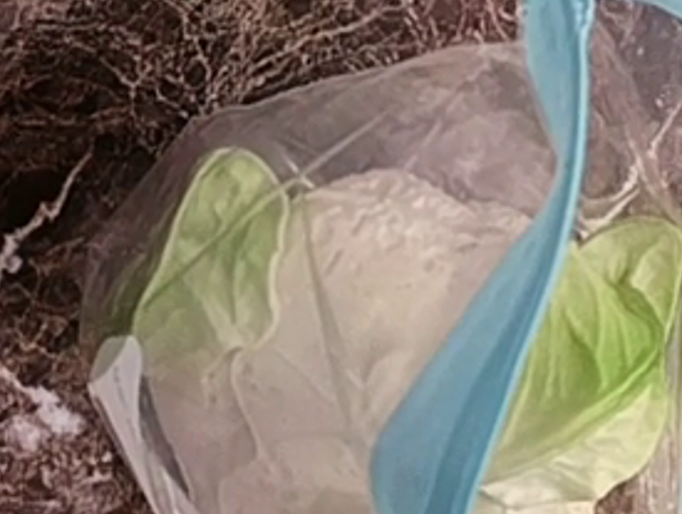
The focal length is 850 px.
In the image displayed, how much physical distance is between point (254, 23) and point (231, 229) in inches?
4.34

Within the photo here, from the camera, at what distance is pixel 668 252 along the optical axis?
0.544 feet

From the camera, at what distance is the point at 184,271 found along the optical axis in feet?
0.57

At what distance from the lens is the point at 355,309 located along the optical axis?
162mm

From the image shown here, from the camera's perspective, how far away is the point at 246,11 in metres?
0.26

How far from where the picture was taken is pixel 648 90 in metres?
0.36

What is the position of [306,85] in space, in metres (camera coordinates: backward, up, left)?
(-0.259, 0.053, 0.011)

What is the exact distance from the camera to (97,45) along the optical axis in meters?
0.23

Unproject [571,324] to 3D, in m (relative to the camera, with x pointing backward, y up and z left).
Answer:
(-0.155, -0.013, -0.043)

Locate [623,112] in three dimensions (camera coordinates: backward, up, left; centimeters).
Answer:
(-34.6, 6.0, -12.1)

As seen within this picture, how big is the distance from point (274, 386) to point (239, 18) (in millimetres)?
132

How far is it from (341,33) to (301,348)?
0.14m

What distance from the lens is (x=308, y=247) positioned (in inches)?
6.41

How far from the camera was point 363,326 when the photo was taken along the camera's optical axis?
0.531ft

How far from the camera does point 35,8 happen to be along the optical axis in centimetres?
21.9

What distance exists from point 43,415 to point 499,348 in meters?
0.16
